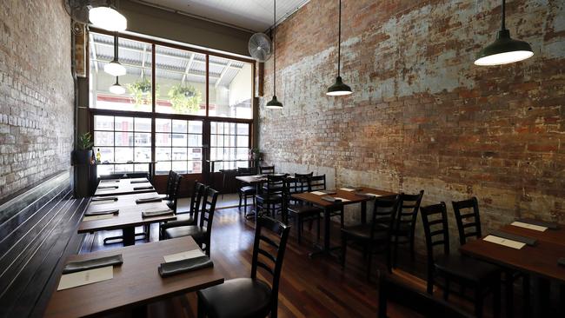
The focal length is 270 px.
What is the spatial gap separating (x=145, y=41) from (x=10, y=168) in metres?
5.09

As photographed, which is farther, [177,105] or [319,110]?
[177,105]

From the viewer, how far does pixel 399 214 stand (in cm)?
312

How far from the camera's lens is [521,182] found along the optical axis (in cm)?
279

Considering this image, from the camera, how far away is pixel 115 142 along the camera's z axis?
6.28m

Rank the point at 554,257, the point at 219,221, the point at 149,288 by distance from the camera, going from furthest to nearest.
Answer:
the point at 219,221 > the point at 554,257 > the point at 149,288

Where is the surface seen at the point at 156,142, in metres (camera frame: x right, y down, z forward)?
(-3.11, -0.40, 6.75)

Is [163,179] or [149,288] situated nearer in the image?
[149,288]

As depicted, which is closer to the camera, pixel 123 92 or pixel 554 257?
pixel 554 257

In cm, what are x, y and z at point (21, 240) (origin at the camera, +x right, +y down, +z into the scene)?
(-211, 66, 221)

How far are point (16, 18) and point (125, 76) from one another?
4.64 metres

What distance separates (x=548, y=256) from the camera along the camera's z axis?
1742mm

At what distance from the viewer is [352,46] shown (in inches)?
189

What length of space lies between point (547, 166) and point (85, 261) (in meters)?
3.87

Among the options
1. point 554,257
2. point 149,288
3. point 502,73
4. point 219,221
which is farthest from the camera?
point 219,221

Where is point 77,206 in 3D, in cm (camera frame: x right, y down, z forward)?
(-305, 71, 407)

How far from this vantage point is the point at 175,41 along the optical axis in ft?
21.4

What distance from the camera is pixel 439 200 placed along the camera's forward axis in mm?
3514

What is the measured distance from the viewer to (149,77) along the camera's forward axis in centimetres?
659

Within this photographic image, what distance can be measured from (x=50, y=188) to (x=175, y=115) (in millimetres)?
3985

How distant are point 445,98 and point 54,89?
5184 mm

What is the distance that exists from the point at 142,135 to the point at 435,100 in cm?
618

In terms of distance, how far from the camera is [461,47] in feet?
10.7
